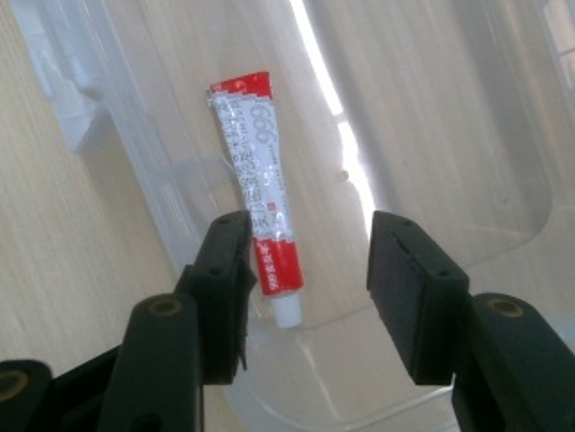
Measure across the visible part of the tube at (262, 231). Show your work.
True size ≈ 12.8 cm
Opposite edges: (237, 77), (278, 326)
Size in the image = √((278 - 237)² + (326 - 77)²) = 252 px
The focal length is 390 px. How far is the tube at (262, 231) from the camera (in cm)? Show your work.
Depth = focal length × true size / size in the image = 390 × 12.8 / 252 = 19.8 cm
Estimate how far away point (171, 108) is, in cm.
20.9
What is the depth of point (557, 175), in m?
0.22
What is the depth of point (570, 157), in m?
0.22
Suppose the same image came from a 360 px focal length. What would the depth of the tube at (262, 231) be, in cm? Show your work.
Depth = focal length × true size / size in the image = 360 × 12.8 / 252 = 18.3 cm
